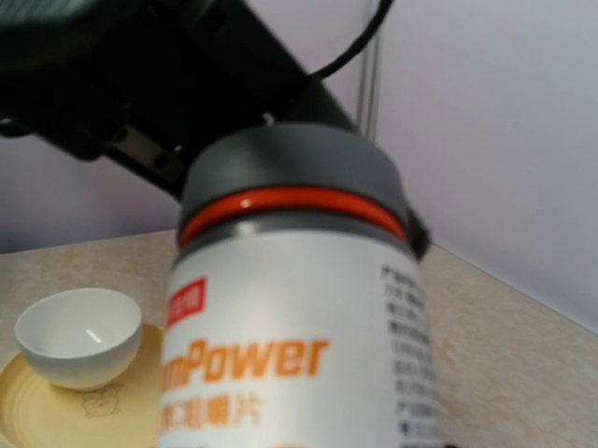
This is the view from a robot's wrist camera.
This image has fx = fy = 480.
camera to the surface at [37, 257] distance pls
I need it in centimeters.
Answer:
Approximately 66.7 centimeters.
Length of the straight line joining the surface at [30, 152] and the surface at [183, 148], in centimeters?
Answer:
Approximately 63.7 centimeters.
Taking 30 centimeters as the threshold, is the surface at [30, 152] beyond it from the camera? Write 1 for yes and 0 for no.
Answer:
1
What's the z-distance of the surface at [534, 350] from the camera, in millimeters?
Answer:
Approximately 526 millimeters.
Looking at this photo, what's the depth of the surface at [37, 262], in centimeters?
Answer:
Approximately 65.1 centimeters.
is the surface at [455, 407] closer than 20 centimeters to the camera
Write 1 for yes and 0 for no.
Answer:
0
